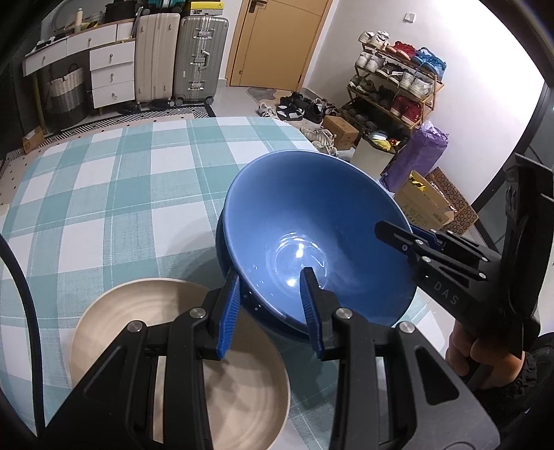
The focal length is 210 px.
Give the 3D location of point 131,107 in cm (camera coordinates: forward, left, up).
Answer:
(141.1, 124.7, 97.4)

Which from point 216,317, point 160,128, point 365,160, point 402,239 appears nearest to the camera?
point 216,317

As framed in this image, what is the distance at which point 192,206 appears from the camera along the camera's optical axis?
1.081 feet

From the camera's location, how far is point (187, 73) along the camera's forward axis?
1368 mm

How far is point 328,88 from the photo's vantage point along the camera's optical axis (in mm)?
2399

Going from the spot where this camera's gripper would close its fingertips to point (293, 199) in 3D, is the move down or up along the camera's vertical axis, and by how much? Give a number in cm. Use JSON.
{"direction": "up", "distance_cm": 5.1}

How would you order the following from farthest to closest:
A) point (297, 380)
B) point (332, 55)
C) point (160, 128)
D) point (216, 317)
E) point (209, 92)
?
1. point (332, 55)
2. point (209, 92)
3. point (160, 128)
4. point (297, 380)
5. point (216, 317)

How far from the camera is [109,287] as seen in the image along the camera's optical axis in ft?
0.670

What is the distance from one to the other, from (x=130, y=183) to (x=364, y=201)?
0.377m

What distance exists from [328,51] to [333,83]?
0.563 metres

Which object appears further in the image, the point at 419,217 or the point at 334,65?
the point at 334,65

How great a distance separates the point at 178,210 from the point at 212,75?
1.714 metres

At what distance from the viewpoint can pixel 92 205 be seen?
0.868 ft

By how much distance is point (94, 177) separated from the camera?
0.300 meters

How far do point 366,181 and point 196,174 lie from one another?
30.1 cm

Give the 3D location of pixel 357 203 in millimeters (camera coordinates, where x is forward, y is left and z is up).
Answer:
(215, -95, 13)

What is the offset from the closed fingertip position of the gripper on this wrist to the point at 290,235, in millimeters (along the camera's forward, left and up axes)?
(86, -21, 14)

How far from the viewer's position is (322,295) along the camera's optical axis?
89mm

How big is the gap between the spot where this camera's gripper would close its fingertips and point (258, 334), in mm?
104

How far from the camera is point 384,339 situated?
65mm

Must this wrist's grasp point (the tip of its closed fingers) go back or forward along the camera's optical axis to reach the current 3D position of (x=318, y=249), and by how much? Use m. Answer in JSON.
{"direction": "forward", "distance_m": 0.087}

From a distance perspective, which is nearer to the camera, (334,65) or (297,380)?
(297,380)

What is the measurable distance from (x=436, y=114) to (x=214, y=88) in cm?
200.4

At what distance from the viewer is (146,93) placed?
1.365 meters

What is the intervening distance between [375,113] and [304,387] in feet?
6.738

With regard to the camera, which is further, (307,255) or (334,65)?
(334,65)

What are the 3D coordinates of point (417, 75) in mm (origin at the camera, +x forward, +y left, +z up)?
(1058, -1142, 1087)
